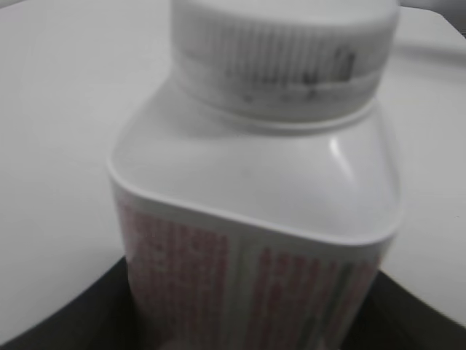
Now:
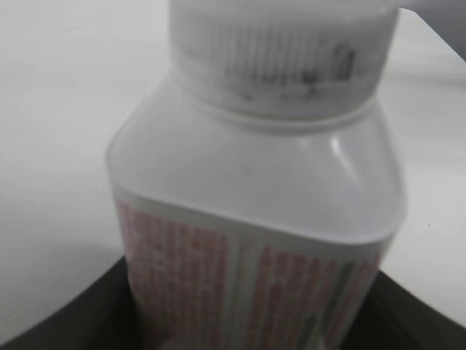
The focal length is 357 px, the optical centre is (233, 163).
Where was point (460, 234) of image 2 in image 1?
out of view
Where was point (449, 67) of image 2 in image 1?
out of view
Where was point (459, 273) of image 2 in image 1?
out of view
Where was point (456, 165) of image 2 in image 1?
out of view
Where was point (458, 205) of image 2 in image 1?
out of view
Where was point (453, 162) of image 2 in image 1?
out of view
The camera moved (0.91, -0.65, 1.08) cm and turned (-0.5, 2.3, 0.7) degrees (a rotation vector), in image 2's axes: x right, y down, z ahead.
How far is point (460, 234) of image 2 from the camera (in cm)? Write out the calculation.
Match in image 1: out of view, so can't triangulate
Depth ≈ 16.7 cm
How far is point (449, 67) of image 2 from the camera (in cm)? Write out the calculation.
Match in image 1: out of view, so can't triangulate
Depth ≈ 32.3 cm
